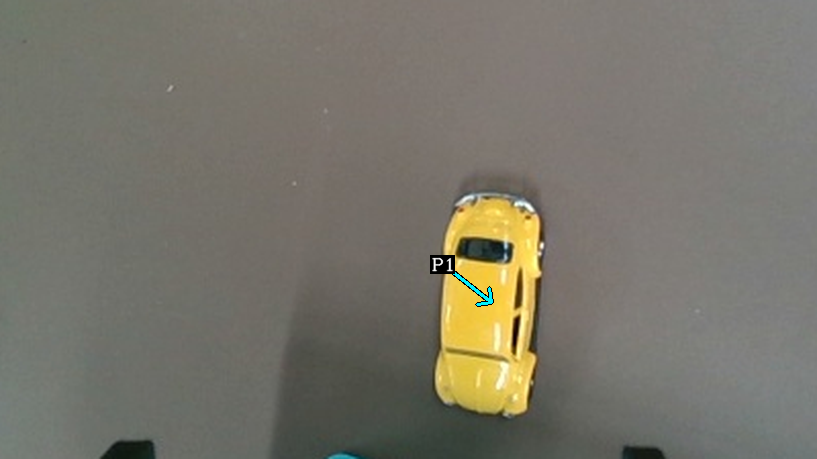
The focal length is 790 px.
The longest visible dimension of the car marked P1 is 10.5 centimetres.
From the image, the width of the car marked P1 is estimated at 4.5 centimetres.
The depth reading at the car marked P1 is 36.1 centimetres.
